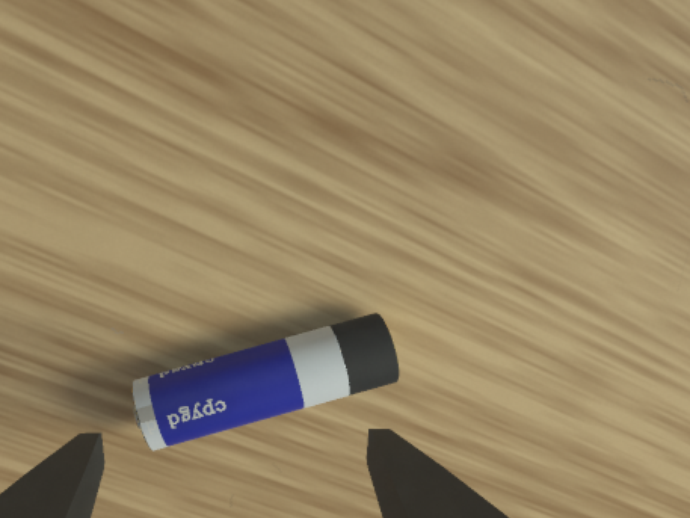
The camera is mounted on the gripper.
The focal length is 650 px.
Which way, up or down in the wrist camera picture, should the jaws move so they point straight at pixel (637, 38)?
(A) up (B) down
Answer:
A
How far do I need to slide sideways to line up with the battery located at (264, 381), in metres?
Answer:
0.006 m right
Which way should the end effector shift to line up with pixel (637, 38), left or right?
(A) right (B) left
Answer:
A
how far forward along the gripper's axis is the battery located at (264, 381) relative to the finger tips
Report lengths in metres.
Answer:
0.019 m
